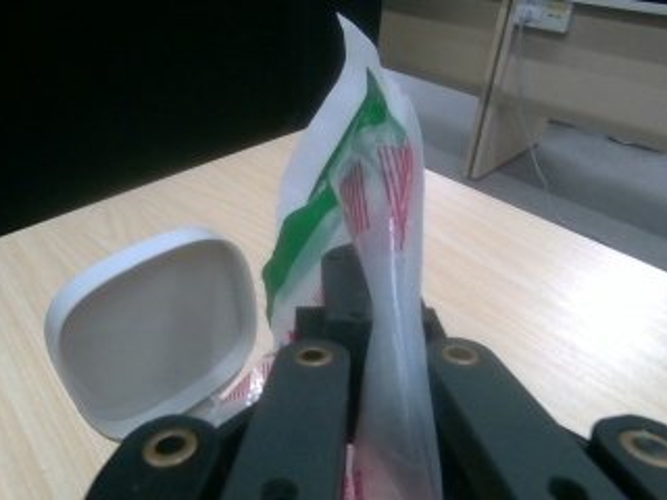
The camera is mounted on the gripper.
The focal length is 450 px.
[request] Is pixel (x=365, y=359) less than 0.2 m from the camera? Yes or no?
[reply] yes
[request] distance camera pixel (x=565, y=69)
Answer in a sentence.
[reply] The camera is 1.51 m from pixel (x=565, y=69).
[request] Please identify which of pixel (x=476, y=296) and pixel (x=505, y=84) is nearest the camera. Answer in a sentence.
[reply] Pixel (x=476, y=296) is closer.
